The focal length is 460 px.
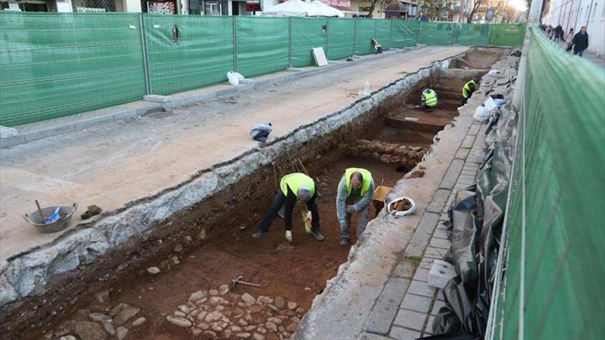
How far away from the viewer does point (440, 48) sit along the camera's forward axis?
30.0m

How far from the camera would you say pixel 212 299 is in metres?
5.28

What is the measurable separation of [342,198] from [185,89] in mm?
6679

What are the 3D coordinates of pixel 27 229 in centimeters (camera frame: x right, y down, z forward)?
(-292, 64, 484)

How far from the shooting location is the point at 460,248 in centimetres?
400

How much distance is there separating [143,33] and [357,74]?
8977 millimetres

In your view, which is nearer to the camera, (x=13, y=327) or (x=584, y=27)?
(x=13, y=327)

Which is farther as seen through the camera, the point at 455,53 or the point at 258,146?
the point at 455,53

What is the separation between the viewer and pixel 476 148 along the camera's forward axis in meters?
8.07

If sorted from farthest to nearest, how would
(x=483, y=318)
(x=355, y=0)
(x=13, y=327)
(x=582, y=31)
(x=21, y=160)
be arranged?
(x=355, y=0)
(x=582, y=31)
(x=21, y=160)
(x=13, y=327)
(x=483, y=318)

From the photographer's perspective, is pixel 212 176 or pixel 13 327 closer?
pixel 13 327

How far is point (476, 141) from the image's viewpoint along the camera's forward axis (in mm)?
8578

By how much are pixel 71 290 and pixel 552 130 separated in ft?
15.7

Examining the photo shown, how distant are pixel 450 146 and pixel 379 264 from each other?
456cm

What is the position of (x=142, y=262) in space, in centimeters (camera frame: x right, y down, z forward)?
(-198, 115, 565)

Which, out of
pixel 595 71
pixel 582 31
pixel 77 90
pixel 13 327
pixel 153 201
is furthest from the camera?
pixel 582 31

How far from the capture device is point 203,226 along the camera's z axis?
661 centimetres

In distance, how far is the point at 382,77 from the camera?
16.4 metres

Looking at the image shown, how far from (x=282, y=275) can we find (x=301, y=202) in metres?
1.84

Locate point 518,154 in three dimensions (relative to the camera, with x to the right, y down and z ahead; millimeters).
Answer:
(1881, -138, 3965)

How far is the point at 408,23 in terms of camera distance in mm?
29234

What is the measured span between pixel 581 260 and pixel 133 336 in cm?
461

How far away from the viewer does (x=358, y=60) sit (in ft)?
68.9
